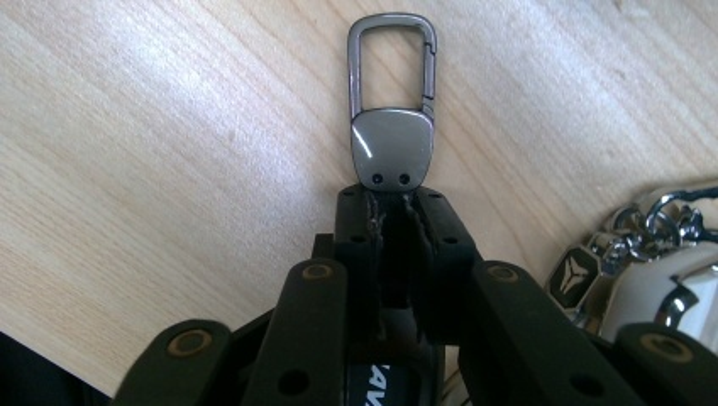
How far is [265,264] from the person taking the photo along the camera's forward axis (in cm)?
11.2

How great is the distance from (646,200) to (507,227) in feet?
0.126

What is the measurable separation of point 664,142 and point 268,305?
12.3 centimetres

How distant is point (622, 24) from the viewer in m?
0.090

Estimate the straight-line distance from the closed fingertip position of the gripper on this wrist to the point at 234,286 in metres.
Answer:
0.051

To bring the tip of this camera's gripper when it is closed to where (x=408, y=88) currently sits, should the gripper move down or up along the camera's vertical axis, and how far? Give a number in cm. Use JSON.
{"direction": "up", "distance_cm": 3.6}

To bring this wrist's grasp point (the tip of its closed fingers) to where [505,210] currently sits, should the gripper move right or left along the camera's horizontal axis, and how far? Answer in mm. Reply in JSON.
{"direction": "right", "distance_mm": 33}

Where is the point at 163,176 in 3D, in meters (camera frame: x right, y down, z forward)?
(-0.055, -0.007, 0.103)

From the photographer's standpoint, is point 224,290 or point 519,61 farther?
point 224,290

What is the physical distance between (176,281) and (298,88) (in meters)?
0.070

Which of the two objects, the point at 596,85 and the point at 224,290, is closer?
the point at 596,85

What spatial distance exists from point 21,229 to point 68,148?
31mm

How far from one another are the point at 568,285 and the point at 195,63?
0.117 m

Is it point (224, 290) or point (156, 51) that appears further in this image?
point (224, 290)

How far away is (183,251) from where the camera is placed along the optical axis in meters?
0.110

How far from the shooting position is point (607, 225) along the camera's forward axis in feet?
0.346

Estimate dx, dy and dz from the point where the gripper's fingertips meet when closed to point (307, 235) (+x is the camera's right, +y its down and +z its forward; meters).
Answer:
(-0.024, 0.003, -0.004)

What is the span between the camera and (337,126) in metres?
0.098

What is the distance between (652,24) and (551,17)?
0.082 ft

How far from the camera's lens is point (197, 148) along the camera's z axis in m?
0.100

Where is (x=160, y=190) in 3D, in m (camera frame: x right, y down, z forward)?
(-0.056, -0.004, 0.104)

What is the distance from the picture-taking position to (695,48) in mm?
91

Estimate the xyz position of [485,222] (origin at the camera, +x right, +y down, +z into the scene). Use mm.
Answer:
(37, 6, 107)

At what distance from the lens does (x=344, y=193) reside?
0.088m

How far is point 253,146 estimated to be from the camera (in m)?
0.100
